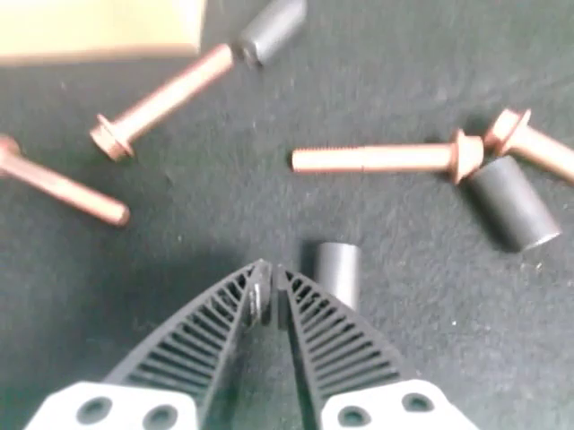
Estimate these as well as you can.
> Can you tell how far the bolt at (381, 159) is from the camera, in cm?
~17.4 centimetres
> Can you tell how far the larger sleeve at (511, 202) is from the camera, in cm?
~15.7 centimetres
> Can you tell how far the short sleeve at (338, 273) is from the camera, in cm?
~15.1 centimetres
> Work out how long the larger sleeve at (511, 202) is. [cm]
~3.6 centimetres
